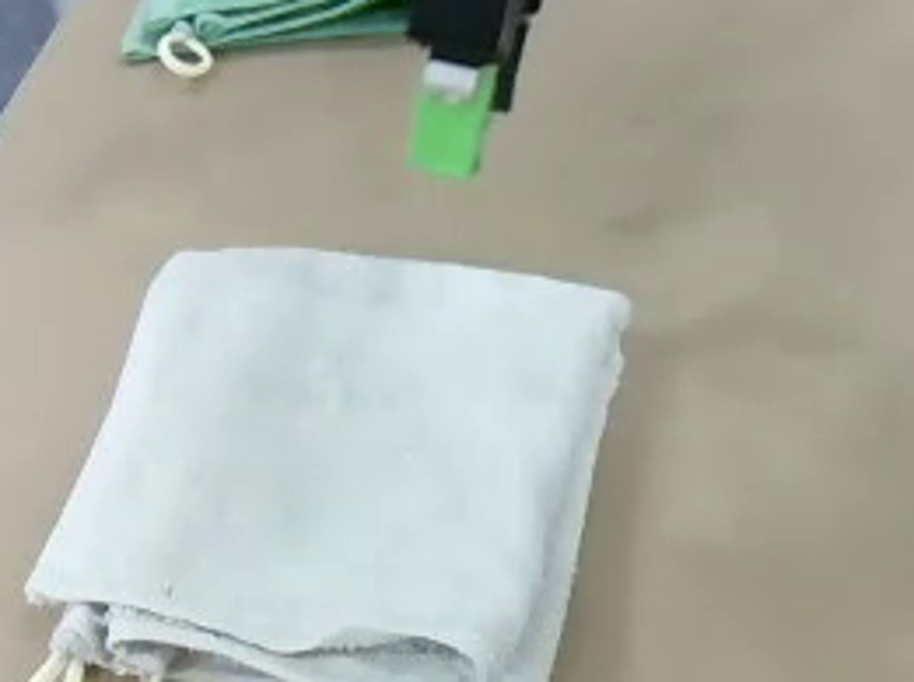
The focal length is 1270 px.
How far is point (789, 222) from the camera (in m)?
0.52
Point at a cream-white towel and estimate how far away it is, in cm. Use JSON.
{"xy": [330, 491], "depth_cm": 41.9}
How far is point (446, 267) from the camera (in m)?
0.48
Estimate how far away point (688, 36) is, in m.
0.61
